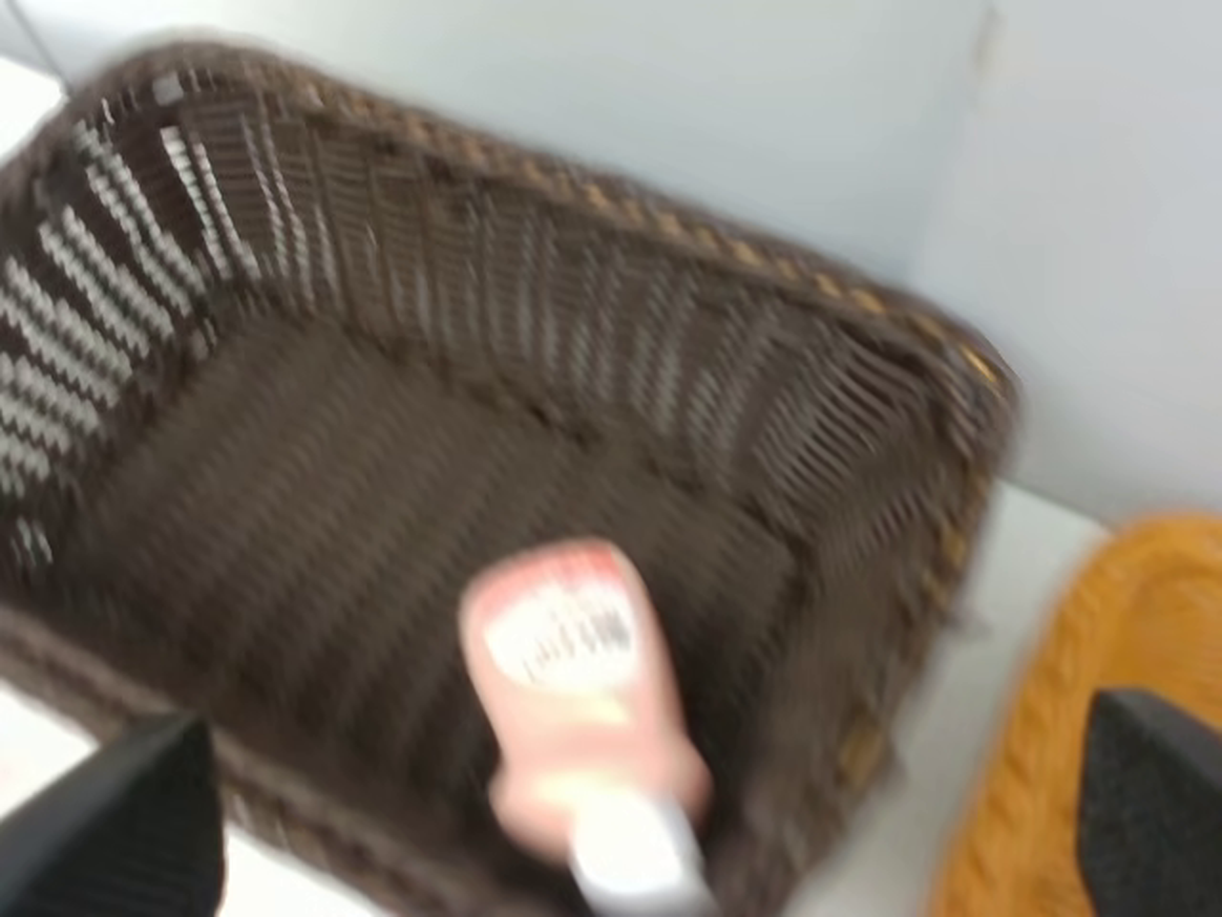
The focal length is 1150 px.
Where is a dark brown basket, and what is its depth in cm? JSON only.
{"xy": [384, 308], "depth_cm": 41.4}
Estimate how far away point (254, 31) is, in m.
0.429
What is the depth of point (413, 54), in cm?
39.9
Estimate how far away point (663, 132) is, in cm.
36.9
